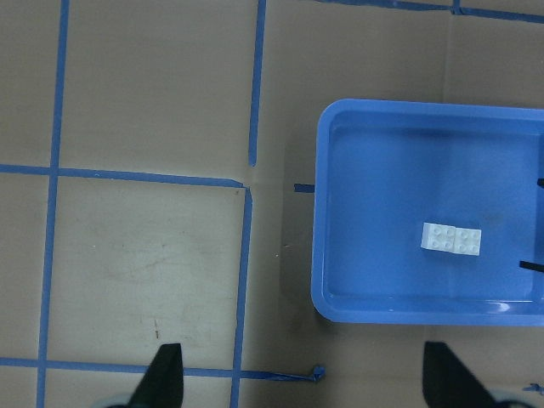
gap fingertips the blue tray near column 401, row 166 ... 0.393 metres
gap fingertips the white block near column 439, row 237 ... 0.381 metres
